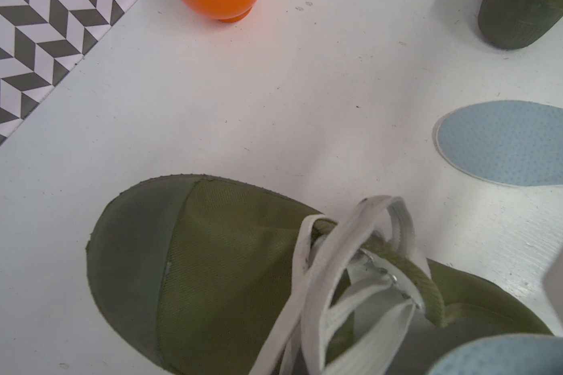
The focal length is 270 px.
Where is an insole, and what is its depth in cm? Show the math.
Location: (519, 143)
Edge pixels: (533, 185), (545, 105)
Span in pixels = √((545 - 533)² + (185 - 105)²) = 81 px
Actual span ≈ 7.1 cm
Depth = focal length · actual span / span in pixels = 270 · 7.1 / 81 = 23.7 cm
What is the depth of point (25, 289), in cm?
24.7
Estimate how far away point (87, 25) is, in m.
0.332
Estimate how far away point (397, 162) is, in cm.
24.8
